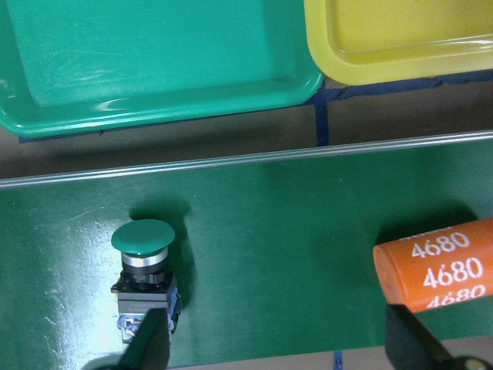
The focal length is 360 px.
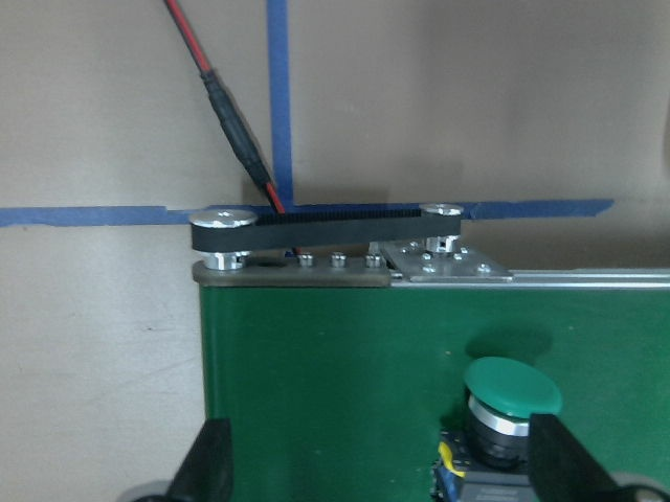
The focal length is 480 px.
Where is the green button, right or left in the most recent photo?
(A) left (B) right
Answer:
B
